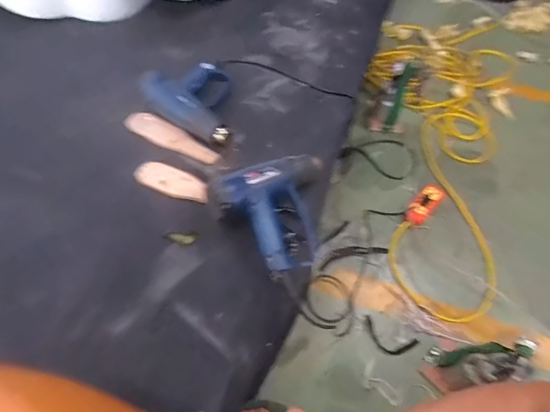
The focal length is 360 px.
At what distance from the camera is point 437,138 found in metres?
1.279

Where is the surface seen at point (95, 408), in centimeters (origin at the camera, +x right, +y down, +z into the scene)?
(-16.3, 18.3, 32.6)

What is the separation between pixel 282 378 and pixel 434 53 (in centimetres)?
148.8

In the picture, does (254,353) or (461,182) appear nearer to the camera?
(254,353)

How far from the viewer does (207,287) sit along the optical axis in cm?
62.7

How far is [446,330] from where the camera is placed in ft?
2.986

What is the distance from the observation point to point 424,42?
1.613 meters

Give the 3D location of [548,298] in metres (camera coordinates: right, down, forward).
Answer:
(0.863, 0.293, 1.133)

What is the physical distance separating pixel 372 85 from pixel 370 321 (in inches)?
38.71

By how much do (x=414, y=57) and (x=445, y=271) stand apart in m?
1.028

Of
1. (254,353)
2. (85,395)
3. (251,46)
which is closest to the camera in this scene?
(85,395)

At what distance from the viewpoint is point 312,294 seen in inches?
36.93

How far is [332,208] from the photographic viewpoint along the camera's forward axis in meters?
1.065

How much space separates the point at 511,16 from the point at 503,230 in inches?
47.63

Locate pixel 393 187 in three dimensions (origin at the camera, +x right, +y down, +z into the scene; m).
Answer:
(0.390, -0.061, 1.186)

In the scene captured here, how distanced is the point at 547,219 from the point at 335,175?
75.3 centimetres

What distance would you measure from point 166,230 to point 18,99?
0.660 meters

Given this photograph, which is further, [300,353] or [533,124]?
[533,124]

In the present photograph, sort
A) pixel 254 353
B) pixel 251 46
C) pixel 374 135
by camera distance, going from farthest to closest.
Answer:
pixel 374 135 → pixel 251 46 → pixel 254 353

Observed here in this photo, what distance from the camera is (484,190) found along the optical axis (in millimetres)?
1285

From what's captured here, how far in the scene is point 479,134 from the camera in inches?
52.48

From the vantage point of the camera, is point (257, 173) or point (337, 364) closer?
point (257, 173)

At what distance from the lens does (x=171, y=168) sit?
0.732m
